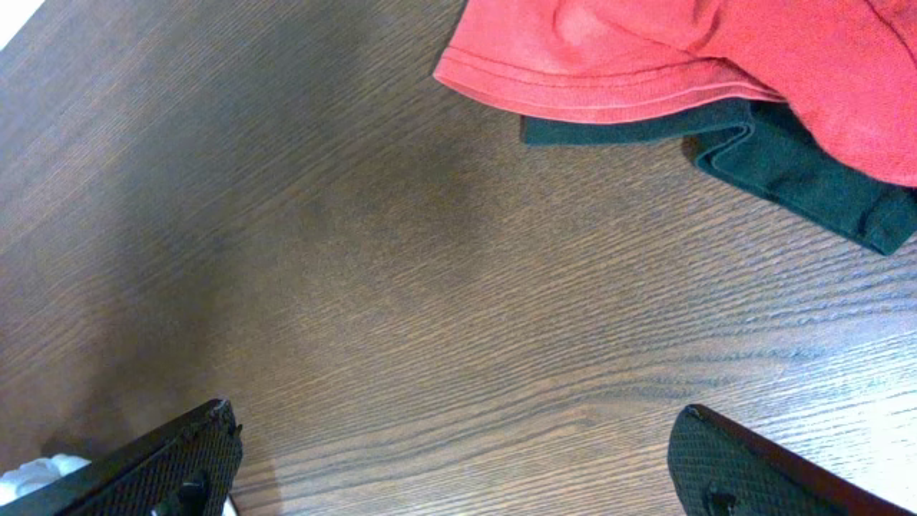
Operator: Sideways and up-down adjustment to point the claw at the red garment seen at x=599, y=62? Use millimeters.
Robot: 63 millimetres right, 64 millimetres up
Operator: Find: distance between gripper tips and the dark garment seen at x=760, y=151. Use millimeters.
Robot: 170 millimetres
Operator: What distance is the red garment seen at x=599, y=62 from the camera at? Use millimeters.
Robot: 204 millimetres
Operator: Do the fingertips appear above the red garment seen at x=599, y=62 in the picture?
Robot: no
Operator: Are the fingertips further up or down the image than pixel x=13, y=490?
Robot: up
